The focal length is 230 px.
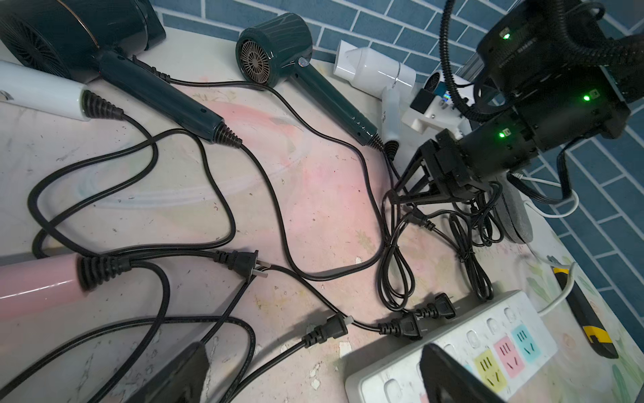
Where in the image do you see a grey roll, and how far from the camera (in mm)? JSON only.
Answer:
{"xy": [513, 216], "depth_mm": 392}

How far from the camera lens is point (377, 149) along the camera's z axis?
384 mm

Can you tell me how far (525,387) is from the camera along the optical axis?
28.4cm

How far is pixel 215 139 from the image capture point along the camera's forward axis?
0.262 meters

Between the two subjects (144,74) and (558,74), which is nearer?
(558,74)

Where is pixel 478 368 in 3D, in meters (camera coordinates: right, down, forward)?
(0.172, 0.149, 0.236)

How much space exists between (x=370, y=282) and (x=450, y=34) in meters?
0.594

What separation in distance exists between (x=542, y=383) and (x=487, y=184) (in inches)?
10.63

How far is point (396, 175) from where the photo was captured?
36.5 centimetres

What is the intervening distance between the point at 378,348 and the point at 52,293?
0.269 meters

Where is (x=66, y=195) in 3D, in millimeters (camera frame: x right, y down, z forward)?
(-217, -18, 197)

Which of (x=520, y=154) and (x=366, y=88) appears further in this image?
(x=366, y=88)

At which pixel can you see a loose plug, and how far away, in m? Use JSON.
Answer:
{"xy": [327, 329], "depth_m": 0.207}

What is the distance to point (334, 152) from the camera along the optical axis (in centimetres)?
34.6

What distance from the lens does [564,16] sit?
16.7 centimetres

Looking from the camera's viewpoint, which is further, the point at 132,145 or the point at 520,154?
the point at 132,145

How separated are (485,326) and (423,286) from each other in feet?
0.242

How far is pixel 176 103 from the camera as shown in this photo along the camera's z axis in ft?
0.795

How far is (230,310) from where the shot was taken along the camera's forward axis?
197mm
